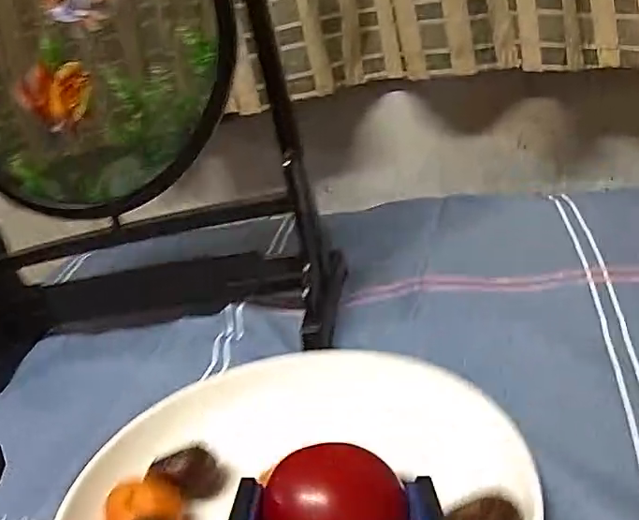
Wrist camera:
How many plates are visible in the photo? There is one plate visible.
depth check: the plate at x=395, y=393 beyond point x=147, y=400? No.
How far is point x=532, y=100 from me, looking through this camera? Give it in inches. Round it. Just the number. 38
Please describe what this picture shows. The picture shows a gripper at a shiny red rounded object over a white plate holding orange and dark brown items, on a blue cloth beside a black-framed round decorative panel with flowers and greenery.
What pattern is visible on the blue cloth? White and pink stripes
